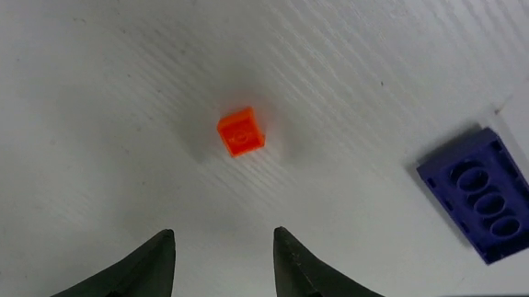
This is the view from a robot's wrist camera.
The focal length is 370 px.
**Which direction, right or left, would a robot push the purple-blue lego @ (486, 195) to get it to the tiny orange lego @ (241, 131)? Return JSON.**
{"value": "left"}

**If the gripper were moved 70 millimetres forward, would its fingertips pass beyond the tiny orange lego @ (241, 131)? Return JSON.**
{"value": true}

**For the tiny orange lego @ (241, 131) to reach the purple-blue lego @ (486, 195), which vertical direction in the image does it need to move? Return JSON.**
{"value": "down"}

